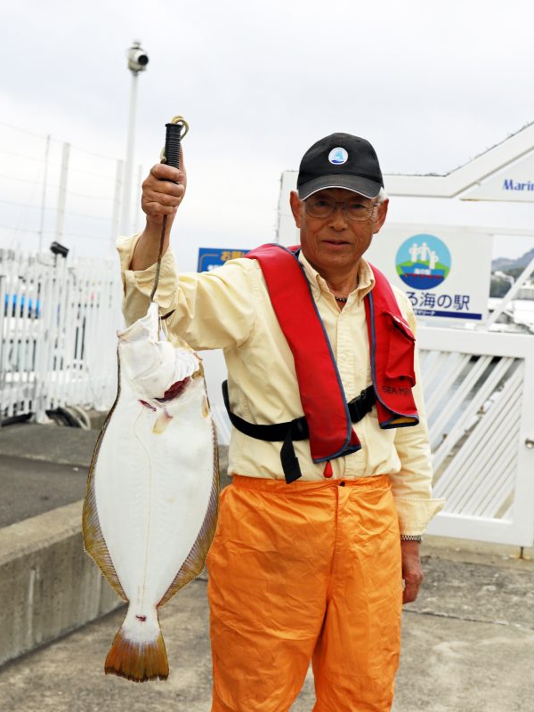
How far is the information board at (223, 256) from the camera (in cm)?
674.2
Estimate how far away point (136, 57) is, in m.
8.805
